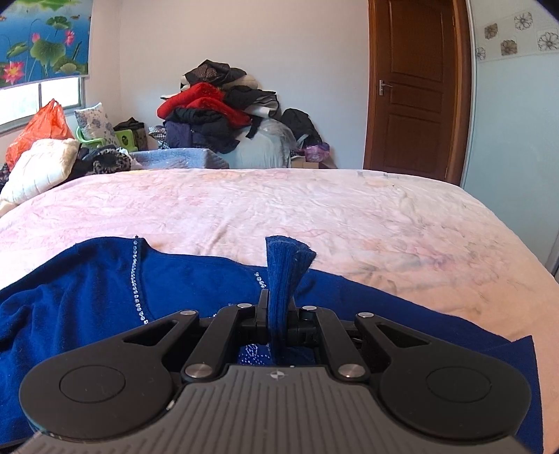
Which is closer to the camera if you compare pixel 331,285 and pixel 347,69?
Pixel 331,285

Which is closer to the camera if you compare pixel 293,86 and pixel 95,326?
Pixel 95,326

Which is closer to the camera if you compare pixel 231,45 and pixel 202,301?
Pixel 202,301

